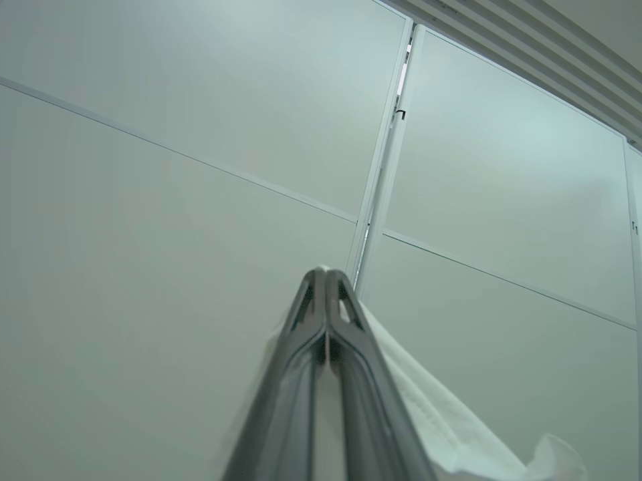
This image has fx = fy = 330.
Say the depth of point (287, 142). 68.7 cm
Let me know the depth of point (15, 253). 49.3 cm
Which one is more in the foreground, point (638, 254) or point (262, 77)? point (262, 77)
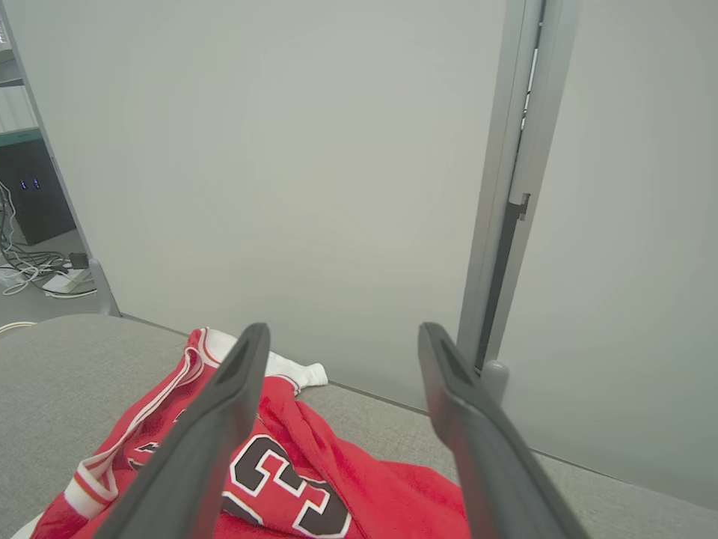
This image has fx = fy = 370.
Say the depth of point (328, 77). 52.5 cm
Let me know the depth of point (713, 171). 39.2 cm
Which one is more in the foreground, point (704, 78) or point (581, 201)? point (704, 78)
